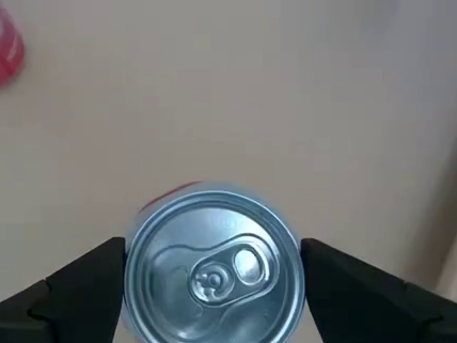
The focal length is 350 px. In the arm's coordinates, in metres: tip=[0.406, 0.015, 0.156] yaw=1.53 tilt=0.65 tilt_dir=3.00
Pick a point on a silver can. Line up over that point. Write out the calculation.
Silver can: at (216, 280)
Going straight down, the gripper lands at: (214, 252)
Error right in the image ~ -0.002 m
Error up in the image ~ -0.009 m
Image right, in the arm's axes = (cos(yaw), sin(yaw)) = (cos(1.53), sin(1.53)) = (0.041, 0.999)
Image up, in the arm's axes = (-sin(yaw), cos(yaw)) = (-0.999, 0.041)
Move = error right * image right + error up * image up = -0.002 * (0.041, 0.999) + (-0.009) * (-0.999, 0.041) = (0.009, -0.002) m
New position = tip + move = (0.406, 0.015) + (0.009, -0.002) = (0.415, 0.013) m
Length of the move = sqrt(0.009**2 + (-0.002)**2) = 0.009 m
Already lined up (within 0.02 m)? 0.009 < 0.02, so yes
